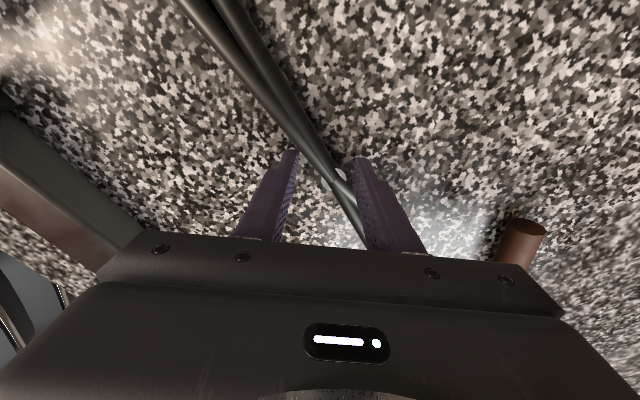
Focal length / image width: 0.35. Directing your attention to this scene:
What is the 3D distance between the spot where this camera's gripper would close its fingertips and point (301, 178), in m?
0.031

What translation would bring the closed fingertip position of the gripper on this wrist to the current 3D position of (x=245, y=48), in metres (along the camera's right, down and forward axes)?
(-0.055, -0.074, -0.044)

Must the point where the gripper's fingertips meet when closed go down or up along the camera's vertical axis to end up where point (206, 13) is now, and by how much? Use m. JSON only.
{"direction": "up", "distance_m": 0.091}

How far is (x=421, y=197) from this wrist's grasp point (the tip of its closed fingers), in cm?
10.2

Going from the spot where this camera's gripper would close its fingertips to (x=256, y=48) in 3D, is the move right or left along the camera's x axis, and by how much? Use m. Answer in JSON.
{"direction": "left", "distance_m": 0.047}

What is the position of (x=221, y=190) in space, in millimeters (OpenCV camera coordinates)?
(-96, -9, 233)

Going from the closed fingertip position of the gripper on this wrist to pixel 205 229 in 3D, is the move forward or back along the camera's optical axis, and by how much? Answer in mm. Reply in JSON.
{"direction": "forward", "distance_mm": 50}

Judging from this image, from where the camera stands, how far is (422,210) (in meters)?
0.241

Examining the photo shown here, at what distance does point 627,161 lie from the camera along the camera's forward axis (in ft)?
0.701

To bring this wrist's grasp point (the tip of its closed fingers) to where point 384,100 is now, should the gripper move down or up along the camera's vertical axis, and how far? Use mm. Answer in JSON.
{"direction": "up", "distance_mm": 51}

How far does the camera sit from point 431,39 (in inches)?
6.74

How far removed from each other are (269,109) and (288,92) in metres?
0.019

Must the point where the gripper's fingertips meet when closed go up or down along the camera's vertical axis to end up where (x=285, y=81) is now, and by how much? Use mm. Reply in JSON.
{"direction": "up", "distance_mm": 58}

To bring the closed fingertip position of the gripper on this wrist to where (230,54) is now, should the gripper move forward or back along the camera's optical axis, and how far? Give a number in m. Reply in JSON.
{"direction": "back", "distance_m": 0.044}

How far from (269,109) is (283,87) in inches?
0.74

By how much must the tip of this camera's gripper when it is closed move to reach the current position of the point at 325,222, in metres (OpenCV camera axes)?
(0.001, 0.052, 0.044)

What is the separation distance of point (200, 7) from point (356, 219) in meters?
0.193

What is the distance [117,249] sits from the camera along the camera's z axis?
8.75 inches

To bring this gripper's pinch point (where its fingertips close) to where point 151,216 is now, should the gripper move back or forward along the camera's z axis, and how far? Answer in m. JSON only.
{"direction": "forward", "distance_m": 0.043}

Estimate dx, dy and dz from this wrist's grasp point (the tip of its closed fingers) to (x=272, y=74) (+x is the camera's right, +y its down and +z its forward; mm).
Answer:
(-38, -60, -38)
